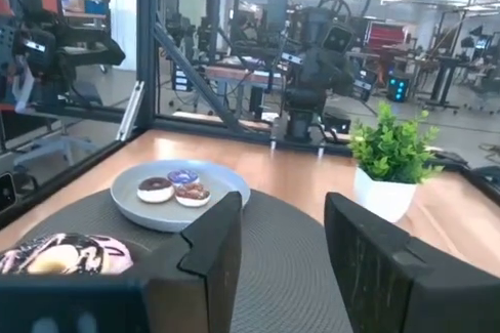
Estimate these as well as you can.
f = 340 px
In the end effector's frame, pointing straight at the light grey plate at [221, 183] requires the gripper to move down.
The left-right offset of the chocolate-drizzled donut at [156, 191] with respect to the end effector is 0.13 meters left.
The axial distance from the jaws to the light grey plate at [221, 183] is 0.38 meters.
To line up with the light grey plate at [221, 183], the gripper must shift left.
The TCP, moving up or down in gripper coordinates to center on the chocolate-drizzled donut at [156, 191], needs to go 0.14 meters down.
